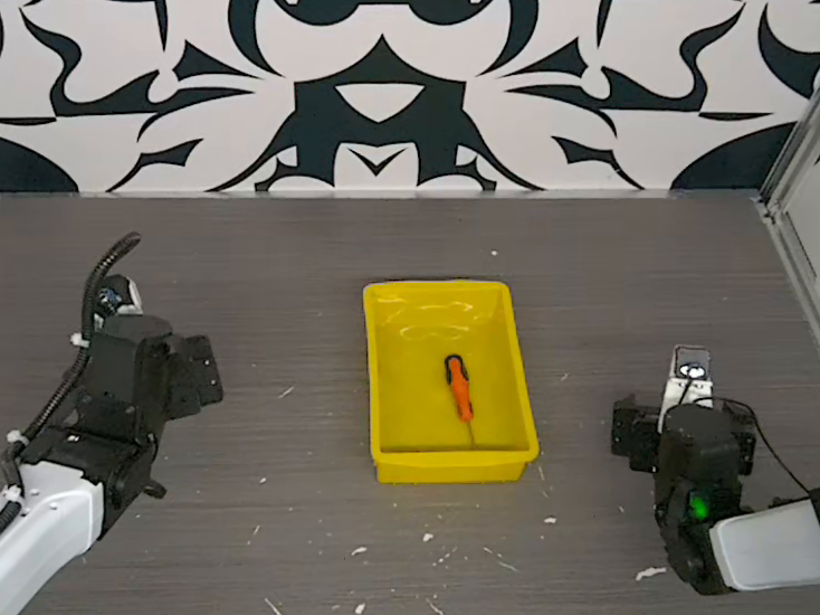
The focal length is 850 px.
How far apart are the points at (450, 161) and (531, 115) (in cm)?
13.2
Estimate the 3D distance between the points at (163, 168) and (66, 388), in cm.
62.2
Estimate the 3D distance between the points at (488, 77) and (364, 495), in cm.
57.3
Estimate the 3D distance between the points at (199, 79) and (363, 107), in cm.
22.5
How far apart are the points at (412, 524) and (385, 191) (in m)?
0.532
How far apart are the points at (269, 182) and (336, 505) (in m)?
0.532
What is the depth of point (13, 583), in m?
0.523
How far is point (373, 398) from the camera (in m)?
0.937
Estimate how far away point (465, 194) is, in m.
1.285
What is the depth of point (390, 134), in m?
1.190
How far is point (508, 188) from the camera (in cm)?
127.6
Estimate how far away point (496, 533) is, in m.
0.913
